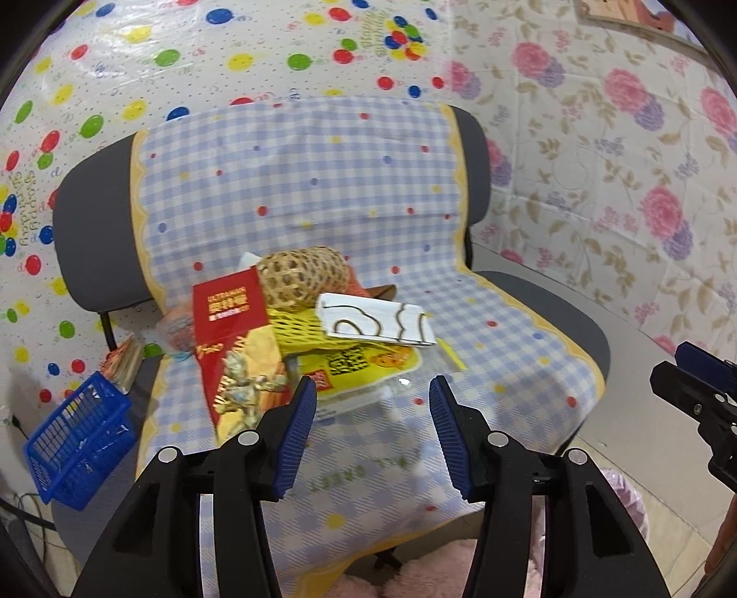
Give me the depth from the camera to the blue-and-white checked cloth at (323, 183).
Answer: Its depth is about 399 mm.
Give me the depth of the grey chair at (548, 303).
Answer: Its depth is about 425 mm.
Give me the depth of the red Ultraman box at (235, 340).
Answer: Its depth is about 246 mm.
